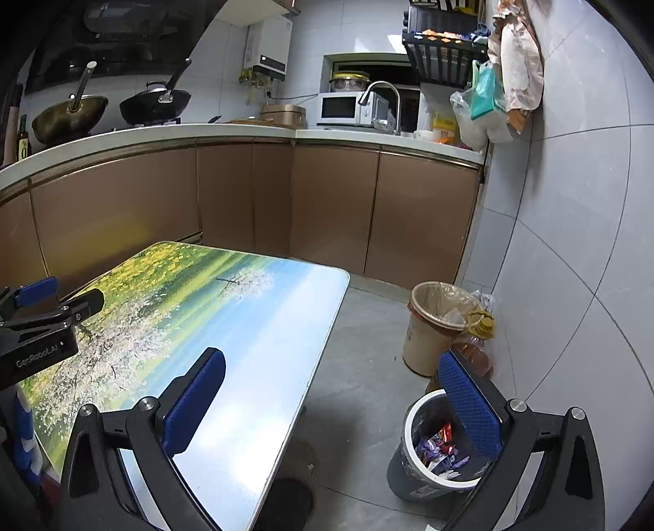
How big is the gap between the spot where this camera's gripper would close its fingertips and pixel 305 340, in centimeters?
22.8

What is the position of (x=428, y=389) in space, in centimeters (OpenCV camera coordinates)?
(32.3, 37.5, 74.5)

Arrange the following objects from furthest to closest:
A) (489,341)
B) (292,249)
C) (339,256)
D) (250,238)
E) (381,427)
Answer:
(292,249), (339,256), (250,238), (489,341), (381,427)

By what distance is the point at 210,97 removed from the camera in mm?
1092

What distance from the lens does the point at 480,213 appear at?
81.8 cm

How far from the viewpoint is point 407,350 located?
2.872 feet

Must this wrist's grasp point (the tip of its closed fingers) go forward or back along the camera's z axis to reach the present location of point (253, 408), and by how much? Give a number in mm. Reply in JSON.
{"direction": "forward", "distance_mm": 113}

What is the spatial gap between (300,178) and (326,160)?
0.582ft

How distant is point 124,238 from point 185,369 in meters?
0.53

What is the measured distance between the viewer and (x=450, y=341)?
2.341 feet

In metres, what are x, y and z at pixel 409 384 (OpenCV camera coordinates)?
(0.276, 0.380, 0.816)

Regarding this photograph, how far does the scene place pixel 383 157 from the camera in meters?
1.01

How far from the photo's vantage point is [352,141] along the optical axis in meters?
1.03

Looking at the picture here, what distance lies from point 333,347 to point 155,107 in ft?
3.86

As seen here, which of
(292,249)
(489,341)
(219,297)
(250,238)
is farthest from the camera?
(292,249)

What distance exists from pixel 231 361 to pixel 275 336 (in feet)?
0.25

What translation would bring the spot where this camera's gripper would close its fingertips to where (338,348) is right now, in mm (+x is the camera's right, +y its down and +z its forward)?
(23, 238, 836)

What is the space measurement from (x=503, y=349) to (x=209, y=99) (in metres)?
1.85

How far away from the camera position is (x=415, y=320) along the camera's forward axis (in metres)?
0.80

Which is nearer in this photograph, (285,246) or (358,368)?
(358,368)

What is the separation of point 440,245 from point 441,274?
0.480 feet

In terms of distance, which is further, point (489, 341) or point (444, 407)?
point (489, 341)

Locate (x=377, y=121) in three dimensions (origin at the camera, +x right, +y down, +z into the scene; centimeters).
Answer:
(28.4, -97.3, 133.1)

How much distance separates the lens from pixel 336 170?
3.695 feet

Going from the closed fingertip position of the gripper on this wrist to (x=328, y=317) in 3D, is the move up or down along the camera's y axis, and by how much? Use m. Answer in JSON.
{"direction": "down", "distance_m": 0.025}

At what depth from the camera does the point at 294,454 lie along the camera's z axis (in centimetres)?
53.9

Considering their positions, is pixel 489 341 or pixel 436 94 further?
pixel 436 94
